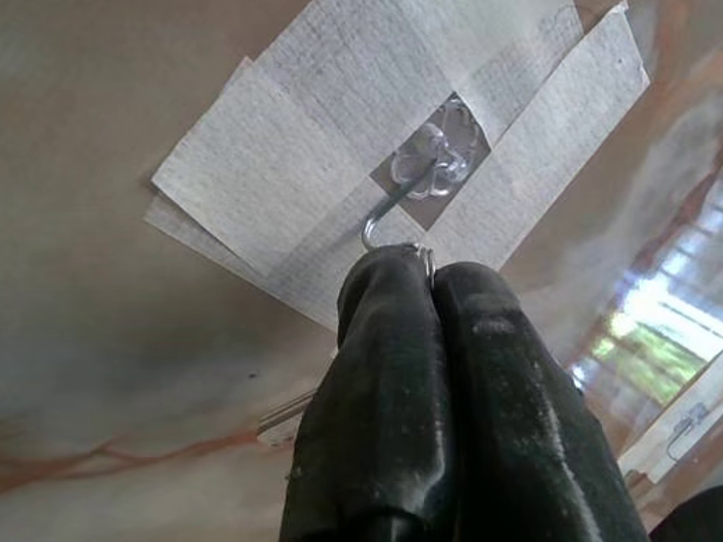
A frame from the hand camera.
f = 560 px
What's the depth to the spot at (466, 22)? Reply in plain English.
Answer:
Roughly 10.5 cm from the viewpoint.
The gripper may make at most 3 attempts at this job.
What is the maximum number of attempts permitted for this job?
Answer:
The maximum number of attempts permitted is 3.
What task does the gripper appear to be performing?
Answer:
Handling a small metal ring at a hook
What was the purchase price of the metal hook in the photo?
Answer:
The photo does not show the purchase price of the hook, so I cannot tell.
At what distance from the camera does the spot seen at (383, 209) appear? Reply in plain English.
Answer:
Somewhere near 12.2 cm.
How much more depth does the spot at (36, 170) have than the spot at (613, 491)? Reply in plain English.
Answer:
Looks like 2.9 cm.
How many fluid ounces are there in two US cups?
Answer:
16 fluid ounces
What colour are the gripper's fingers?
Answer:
Black
